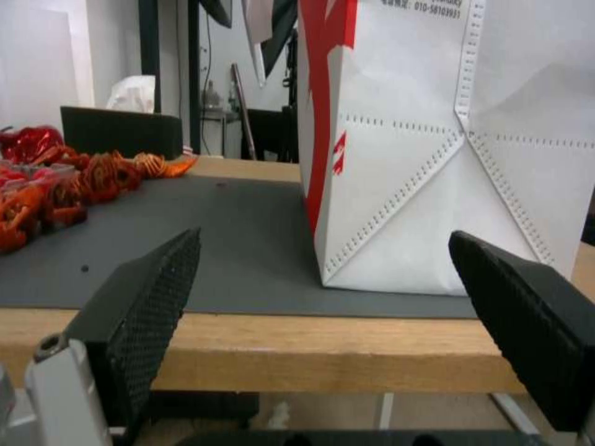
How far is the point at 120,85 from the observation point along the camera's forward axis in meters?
0.714

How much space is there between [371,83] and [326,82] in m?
0.041

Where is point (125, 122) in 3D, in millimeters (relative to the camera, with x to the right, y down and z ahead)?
(-392, -166, 675)

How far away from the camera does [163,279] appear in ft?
0.298

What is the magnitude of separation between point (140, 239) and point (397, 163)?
0.766 ft

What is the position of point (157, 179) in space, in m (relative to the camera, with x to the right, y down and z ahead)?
(-0.244, -0.054, 0.518)

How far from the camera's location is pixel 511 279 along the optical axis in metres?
0.088

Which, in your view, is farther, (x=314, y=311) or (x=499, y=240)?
(x=499, y=240)

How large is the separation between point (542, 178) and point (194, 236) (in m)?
0.251

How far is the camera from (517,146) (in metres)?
0.220

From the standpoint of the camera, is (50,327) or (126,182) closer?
(50,327)

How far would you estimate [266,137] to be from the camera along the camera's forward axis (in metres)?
2.684

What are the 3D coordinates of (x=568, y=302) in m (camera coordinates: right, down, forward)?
(0.070, 0.016, 0.077)

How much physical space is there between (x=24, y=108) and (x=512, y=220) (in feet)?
3.226

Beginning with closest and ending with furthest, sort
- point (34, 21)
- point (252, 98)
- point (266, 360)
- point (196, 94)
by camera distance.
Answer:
point (266, 360) → point (34, 21) → point (196, 94) → point (252, 98)

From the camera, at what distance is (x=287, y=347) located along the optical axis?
166mm

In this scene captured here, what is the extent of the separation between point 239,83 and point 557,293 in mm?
2680

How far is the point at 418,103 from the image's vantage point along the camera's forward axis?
210mm

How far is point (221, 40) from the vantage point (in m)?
2.546

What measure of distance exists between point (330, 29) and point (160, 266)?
0.189 metres

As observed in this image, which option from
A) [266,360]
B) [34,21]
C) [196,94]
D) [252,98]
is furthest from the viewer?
[252,98]

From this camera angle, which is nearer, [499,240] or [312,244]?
[499,240]

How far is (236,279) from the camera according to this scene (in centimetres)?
22.8
